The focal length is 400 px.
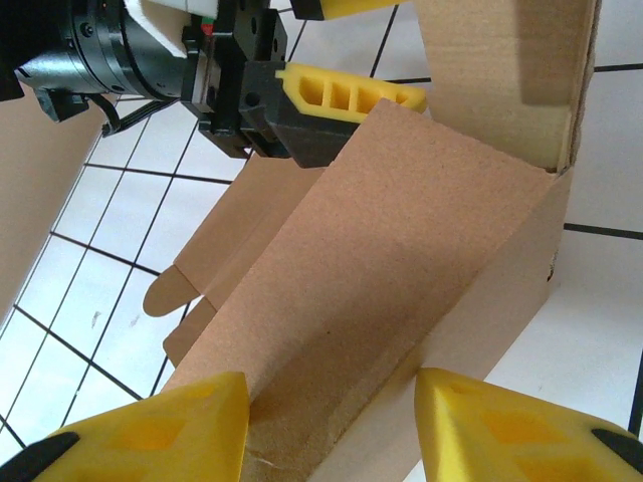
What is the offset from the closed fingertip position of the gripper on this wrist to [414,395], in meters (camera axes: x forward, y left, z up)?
(0.009, -0.022, -0.004)

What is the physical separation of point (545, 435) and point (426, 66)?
28.7cm

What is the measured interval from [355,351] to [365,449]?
0.112 feet

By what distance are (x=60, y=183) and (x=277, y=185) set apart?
407 millimetres

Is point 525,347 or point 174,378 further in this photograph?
point 525,347

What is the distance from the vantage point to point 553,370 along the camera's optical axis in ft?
0.630

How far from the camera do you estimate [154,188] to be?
42.4cm

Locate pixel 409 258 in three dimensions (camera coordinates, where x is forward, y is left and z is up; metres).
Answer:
(0.085, -0.019, -0.003)

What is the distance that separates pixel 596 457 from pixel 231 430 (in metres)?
0.063

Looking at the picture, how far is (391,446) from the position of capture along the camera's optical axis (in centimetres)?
12.3

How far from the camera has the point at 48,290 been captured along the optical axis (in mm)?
464

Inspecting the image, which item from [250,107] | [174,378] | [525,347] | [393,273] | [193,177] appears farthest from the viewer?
[193,177]

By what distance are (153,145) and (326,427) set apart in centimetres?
44.8

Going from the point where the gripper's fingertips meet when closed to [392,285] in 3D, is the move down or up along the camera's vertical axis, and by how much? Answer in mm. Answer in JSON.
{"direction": "up", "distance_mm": 26}

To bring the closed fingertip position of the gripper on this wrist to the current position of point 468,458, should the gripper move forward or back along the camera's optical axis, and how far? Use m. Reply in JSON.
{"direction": "back", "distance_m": 0.032}

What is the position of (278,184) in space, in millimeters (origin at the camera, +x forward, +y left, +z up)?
(321, 34, 49)

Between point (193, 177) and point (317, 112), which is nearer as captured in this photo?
point (317, 112)

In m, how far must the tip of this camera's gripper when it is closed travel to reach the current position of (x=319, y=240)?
0.036

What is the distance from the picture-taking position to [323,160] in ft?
0.596

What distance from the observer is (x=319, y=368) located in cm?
8.8

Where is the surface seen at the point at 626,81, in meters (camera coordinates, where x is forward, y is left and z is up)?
(0.220, -0.171, 0.092)

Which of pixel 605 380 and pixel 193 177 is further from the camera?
pixel 193 177

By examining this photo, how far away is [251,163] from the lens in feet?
1.134

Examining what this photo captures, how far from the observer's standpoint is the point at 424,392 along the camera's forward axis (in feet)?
0.278

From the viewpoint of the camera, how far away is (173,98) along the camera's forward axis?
197 mm

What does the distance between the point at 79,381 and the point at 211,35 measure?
35.7 cm

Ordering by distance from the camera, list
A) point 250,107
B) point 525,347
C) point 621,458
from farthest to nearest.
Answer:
point 525,347 > point 250,107 > point 621,458
